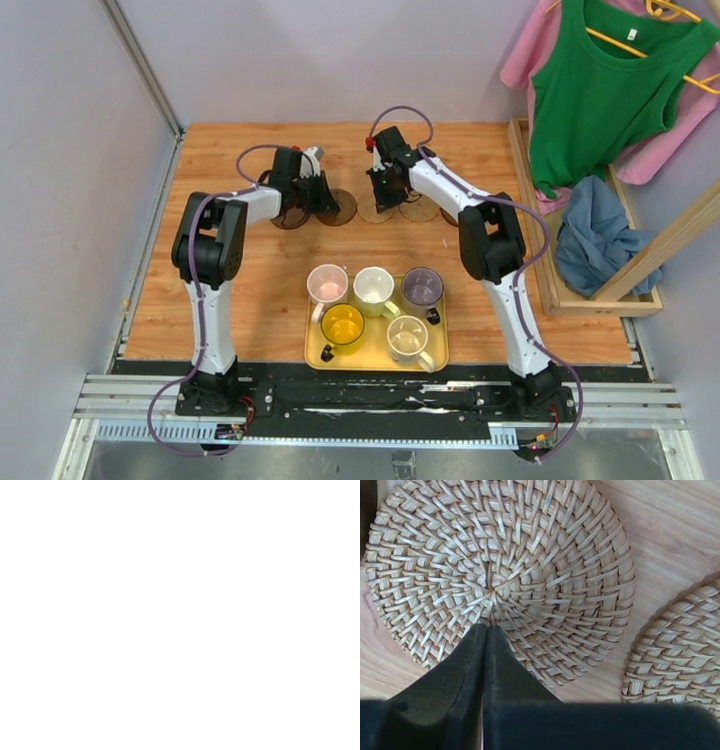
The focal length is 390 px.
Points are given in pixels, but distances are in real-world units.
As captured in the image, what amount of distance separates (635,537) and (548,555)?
1.16 inches

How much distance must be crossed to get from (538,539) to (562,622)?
0.105ft

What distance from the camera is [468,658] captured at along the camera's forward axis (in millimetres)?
107

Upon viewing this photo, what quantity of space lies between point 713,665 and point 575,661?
4.9 centimetres

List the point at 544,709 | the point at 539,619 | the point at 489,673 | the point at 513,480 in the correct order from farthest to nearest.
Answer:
the point at 539,619 > the point at 513,480 > the point at 489,673 > the point at 544,709

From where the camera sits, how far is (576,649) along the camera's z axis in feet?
0.487

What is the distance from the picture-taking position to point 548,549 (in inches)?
5.16

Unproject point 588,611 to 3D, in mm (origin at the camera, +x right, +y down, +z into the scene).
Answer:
(17, -1, 141)

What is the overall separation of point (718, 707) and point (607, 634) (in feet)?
0.170

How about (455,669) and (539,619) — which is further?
(539,619)

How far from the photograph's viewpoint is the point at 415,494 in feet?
0.422

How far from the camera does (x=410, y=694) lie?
82 millimetres

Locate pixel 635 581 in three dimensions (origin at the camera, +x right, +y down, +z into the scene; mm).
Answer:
(33, -12, 140)

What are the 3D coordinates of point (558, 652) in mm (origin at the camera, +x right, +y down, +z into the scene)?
(7, 14, 150)

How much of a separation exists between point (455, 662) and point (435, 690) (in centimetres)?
2.0

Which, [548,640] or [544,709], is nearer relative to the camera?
[544,709]

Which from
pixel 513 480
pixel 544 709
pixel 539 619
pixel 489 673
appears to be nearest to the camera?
pixel 544 709

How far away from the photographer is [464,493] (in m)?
0.127

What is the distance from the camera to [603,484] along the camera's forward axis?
0.126m

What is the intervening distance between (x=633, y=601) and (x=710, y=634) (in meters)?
0.028

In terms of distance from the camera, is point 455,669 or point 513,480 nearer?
point 455,669

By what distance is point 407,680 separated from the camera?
175mm

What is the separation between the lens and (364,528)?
137mm
